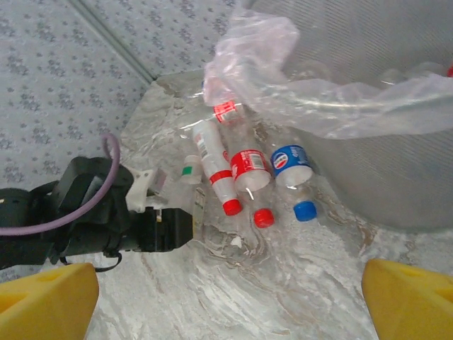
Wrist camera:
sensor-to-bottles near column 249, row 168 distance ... 0.449 m
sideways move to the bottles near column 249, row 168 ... 0.036 m to the right
